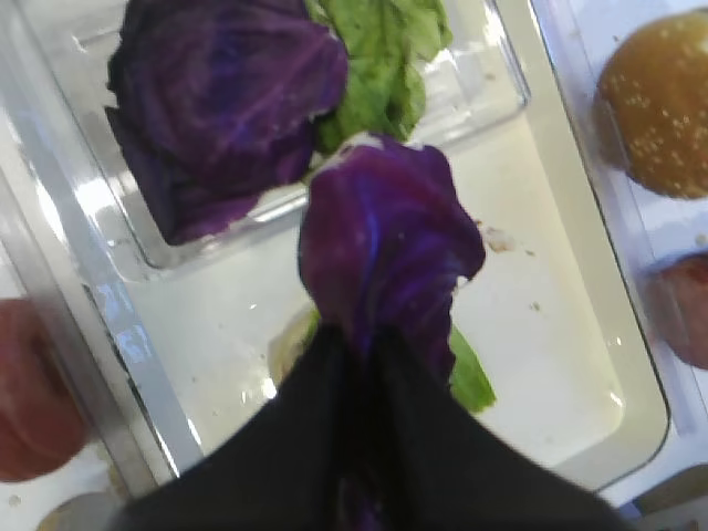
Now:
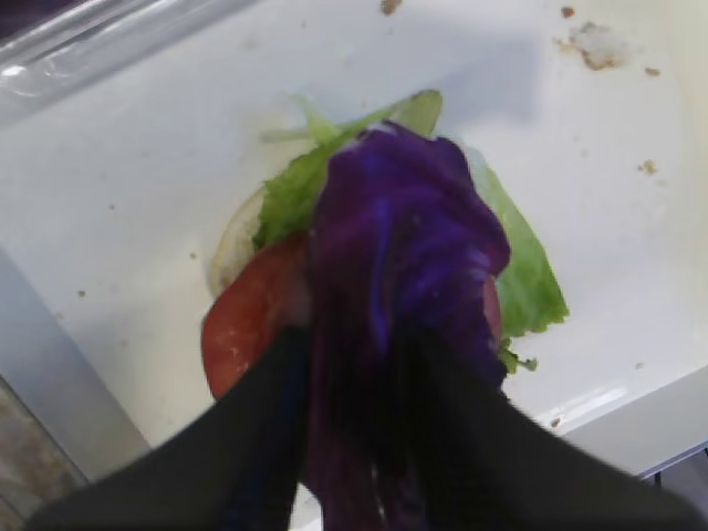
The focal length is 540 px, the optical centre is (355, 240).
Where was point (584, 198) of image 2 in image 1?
[498, 324]
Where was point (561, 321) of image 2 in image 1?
[492, 405]
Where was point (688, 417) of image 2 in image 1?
[583, 478]
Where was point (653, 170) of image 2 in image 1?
[538, 308]
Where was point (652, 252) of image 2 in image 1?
[545, 361]
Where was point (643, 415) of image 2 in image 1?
hidden
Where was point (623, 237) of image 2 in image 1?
[525, 350]
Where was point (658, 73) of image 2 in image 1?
[534, 254]
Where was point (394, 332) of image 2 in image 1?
moved
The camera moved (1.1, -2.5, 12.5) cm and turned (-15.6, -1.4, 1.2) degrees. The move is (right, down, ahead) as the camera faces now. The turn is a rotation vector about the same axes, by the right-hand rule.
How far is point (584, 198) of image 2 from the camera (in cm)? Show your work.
In image 1: (498, 324)
Lens distortion: small
Without the rotation = (498, 324) rotated by (15.6, 1.4, -1.2) degrees = (512, 173)
Shift in x = 512 - 584 = -72 px
Pixels from centre = 512 - 355 = 157 px
Depth = (focal length * move right - pixels from centre * move ahead) / shift = (540 * 1.1 - 157 * 12.5) / (-72) = (594 - 1962.5) / (-72) = -1368.5 / (-72) = 19.0 cm
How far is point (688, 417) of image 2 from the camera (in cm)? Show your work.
In image 1: (583, 478)
Lens distortion: small
Without the rotation = (583, 478) rotated by (15.6, 1.4, -1.2) degrees = (584, 315)
Shift in x = 584 - 688 = -104 px
Pixels from centre = 584 - 355 = 229 px
Depth = (focal length * move right - pixels from centre * move ahead) / shift = (540 * 1.1 - 229 * 12.5) / (-104) = (594 - 2862.5) / (-104) = -2268.5 / (-104) = 21.8 cm
